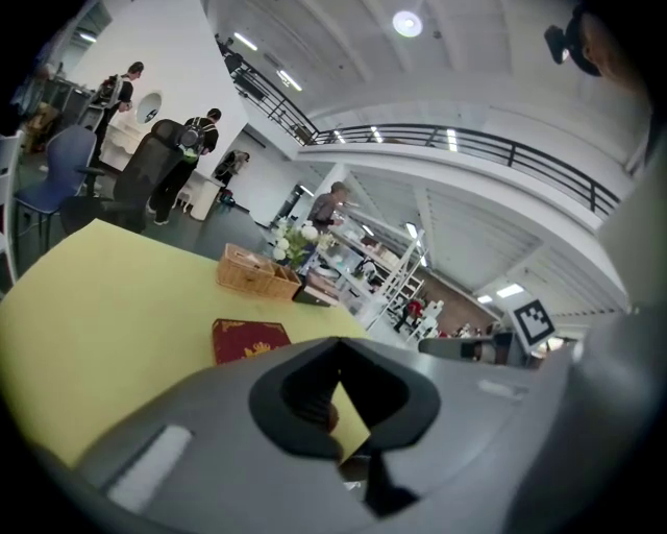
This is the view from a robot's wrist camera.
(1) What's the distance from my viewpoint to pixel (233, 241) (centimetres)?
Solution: 252.3 centimetres
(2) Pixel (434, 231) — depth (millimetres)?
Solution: 3539 millimetres
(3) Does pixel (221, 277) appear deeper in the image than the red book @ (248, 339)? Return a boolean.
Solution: true
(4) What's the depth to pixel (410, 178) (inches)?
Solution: 78.0 inches
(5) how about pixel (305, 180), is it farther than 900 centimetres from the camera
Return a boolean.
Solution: false
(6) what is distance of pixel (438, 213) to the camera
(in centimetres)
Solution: 277.7 centimetres
